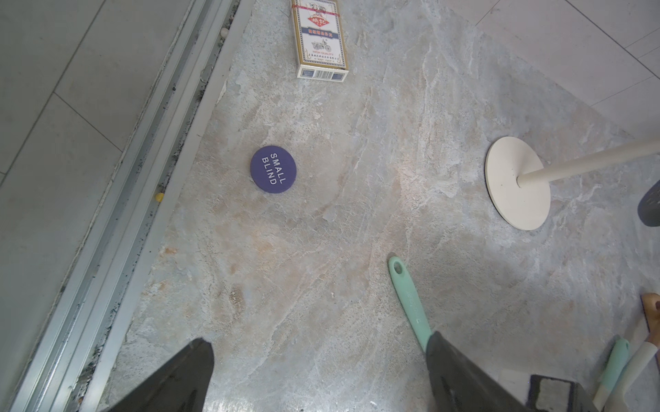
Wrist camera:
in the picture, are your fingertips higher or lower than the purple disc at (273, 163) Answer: Lower
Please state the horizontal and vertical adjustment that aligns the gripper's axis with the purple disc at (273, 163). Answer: Left: 4.8 cm and up: 2.6 cm
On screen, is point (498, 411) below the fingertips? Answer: Yes
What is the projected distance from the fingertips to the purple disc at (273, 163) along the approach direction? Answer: Roughly 17.2 cm
